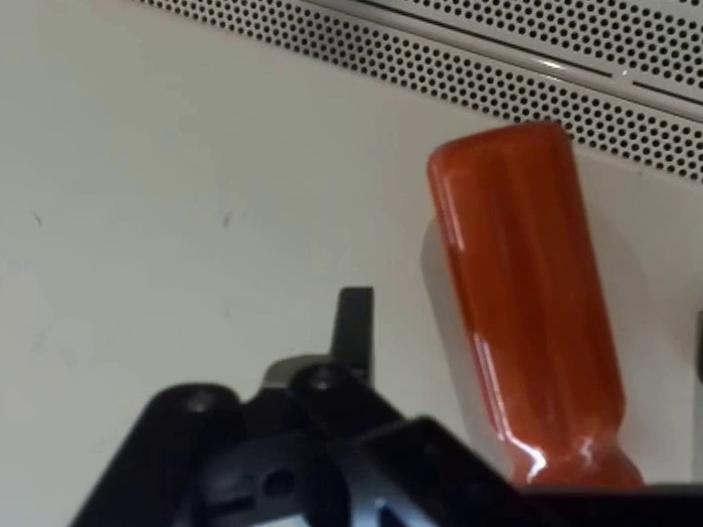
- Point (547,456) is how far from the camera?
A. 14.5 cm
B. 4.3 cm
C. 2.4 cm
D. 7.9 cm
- A
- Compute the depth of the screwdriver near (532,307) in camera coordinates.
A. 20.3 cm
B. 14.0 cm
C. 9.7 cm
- B
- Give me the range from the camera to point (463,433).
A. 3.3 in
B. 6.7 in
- B
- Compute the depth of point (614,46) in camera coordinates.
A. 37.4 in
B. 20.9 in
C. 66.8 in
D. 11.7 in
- D
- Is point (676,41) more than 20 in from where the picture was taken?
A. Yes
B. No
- B
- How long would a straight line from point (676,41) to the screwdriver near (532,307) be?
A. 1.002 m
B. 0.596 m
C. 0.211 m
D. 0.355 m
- C
